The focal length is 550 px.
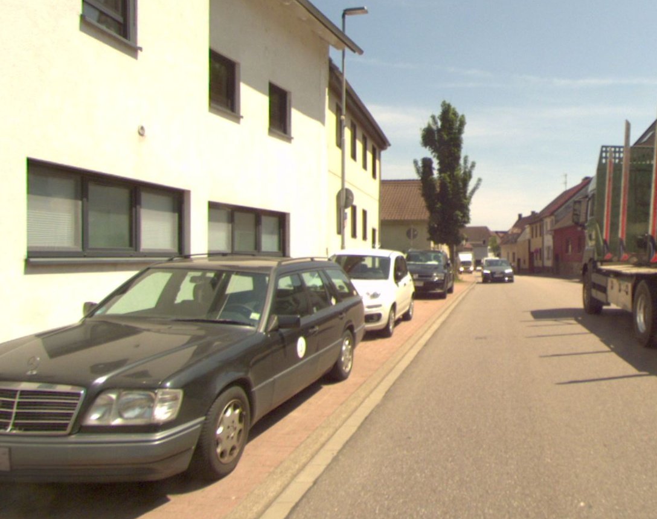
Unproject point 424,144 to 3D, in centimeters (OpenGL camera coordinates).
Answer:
(541, 634, -3003)

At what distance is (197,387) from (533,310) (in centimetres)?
1210

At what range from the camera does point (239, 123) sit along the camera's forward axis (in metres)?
12.1

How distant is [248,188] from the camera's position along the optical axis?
12425mm

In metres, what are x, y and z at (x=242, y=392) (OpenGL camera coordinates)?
(-0.54, -0.95, -4.28)

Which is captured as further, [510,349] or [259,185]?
[259,185]

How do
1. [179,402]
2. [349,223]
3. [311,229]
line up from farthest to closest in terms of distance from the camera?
[349,223] → [311,229] → [179,402]

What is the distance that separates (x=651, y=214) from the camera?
10029mm

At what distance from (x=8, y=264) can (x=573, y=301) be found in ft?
47.3

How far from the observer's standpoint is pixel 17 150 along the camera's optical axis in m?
6.90

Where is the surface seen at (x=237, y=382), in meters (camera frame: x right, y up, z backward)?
(-0.57, -0.87, -4.27)

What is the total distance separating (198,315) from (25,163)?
101 inches

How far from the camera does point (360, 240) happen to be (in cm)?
2048

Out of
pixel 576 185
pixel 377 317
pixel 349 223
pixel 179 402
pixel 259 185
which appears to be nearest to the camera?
pixel 179 402

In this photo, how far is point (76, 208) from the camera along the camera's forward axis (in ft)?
25.8

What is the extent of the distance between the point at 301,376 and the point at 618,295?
21.4ft

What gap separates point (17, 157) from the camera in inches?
272

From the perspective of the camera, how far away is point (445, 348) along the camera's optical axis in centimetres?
930

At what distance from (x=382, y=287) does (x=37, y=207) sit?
4931 millimetres

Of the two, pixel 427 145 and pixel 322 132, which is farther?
pixel 427 145

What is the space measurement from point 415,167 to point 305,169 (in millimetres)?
16919

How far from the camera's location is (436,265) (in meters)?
18.4

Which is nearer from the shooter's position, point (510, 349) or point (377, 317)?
point (510, 349)
